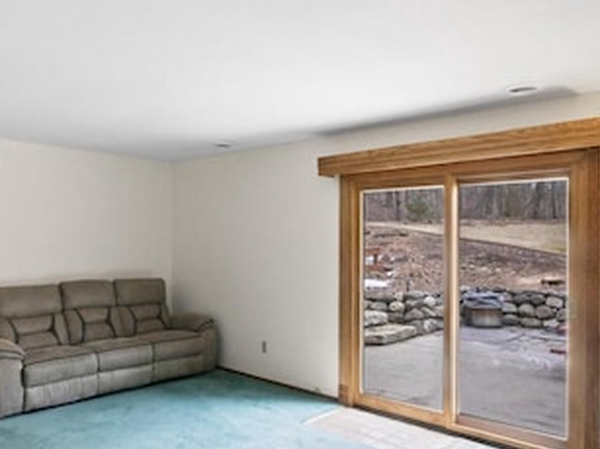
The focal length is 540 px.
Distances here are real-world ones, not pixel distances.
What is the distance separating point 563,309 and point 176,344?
3.67 meters

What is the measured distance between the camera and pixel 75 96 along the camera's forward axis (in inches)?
146

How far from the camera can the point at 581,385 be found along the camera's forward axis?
140 inches

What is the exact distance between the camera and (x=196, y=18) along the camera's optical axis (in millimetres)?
2369

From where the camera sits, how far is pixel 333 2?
2.22 metres

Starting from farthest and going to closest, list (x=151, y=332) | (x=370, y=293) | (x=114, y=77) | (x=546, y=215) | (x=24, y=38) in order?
(x=151, y=332)
(x=370, y=293)
(x=546, y=215)
(x=114, y=77)
(x=24, y=38)

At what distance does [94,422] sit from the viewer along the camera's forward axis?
4.32 meters

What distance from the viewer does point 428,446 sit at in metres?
3.92

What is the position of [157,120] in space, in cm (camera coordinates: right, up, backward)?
(-117, 85, -437)

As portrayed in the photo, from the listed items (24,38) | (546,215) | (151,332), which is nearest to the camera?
(24,38)

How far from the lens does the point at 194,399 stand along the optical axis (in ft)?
16.3

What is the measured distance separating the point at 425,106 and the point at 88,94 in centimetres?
236

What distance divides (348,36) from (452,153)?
178 cm

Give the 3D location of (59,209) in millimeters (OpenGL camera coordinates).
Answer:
(-2616, 159, -5810)

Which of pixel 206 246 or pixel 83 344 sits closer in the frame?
pixel 83 344

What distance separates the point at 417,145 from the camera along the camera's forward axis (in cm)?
428

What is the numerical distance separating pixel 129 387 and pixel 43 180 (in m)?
2.35

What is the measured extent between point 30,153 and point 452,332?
4.49 m

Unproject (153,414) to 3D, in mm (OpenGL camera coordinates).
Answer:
(-1241, -1601, -4526)

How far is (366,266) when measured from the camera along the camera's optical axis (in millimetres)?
4914

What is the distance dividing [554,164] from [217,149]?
3383 mm

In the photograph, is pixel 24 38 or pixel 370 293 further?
pixel 370 293

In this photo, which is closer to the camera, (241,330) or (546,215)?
(546,215)
